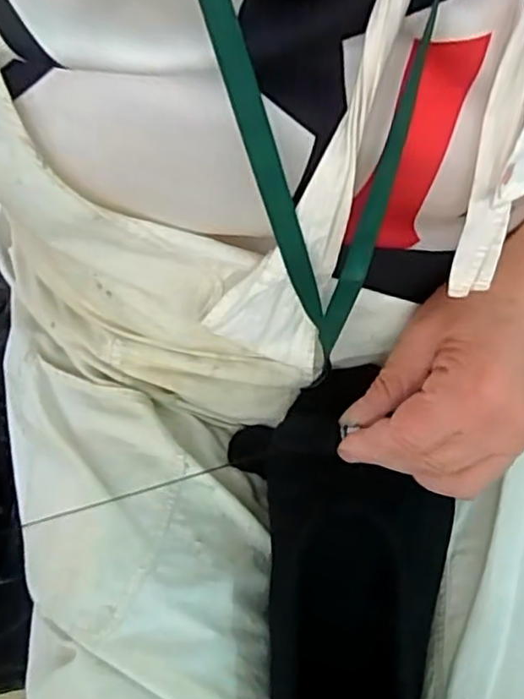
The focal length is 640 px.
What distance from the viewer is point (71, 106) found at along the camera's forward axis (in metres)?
0.223

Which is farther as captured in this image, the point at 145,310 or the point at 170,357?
the point at 170,357

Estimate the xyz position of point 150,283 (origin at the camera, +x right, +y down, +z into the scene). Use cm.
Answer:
(-5.0, -2.8, 30.0)

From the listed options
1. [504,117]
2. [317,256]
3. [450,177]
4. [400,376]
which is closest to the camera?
[504,117]

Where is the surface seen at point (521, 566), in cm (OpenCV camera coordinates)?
(14.1, 11.7, 32.4)

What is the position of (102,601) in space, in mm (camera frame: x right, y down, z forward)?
(-85, 134, 323)

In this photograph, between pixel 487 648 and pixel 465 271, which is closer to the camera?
pixel 465 271

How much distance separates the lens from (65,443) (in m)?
0.385

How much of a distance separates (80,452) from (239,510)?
101 millimetres

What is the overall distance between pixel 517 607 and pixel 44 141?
11.78 inches

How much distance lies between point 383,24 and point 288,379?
0.646 feet

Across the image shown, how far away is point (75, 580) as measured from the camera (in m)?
0.331

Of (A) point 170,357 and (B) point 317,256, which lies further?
(A) point 170,357

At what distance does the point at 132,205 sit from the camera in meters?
0.245

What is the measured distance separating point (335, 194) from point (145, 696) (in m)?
0.247

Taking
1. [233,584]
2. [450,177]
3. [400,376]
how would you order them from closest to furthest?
[450,177] < [400,376] < [233,584]

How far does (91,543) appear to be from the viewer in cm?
33.2

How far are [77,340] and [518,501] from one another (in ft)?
0.881

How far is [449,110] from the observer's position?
0.209 metres

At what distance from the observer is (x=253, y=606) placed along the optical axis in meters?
0.335

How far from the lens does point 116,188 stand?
9.47 inches

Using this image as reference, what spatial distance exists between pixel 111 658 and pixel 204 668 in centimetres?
4.8

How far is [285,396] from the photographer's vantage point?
0.369m
